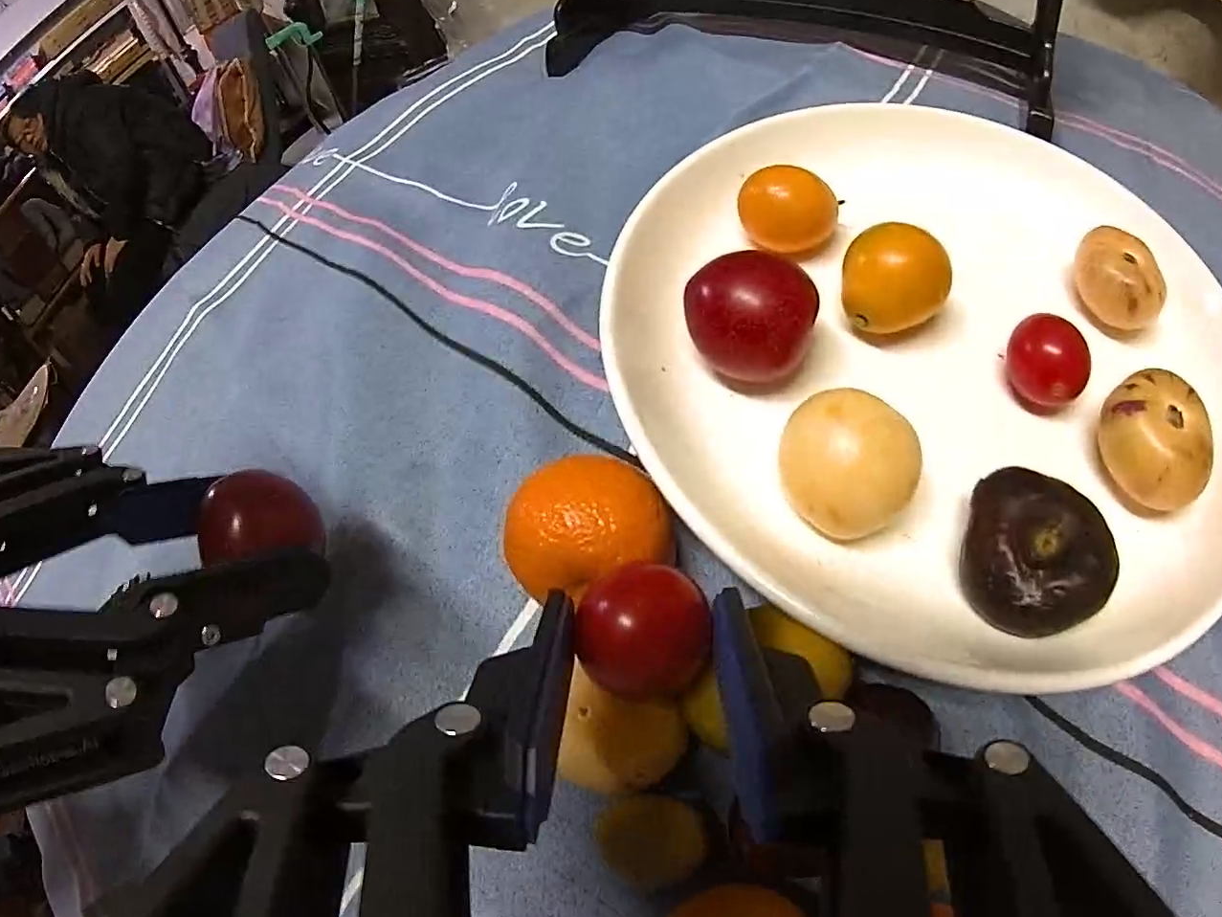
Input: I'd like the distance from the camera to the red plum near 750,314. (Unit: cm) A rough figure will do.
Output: ~16 cm
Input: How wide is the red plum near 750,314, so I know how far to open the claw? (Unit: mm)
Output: ~39 mm
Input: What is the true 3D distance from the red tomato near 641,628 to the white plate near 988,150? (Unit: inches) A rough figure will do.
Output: ~10 in
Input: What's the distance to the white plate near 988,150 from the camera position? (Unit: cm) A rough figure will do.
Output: ~21 cm
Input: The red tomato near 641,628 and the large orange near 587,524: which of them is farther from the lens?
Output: the large orange
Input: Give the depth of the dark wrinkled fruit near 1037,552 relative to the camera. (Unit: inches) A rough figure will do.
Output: ~5 in
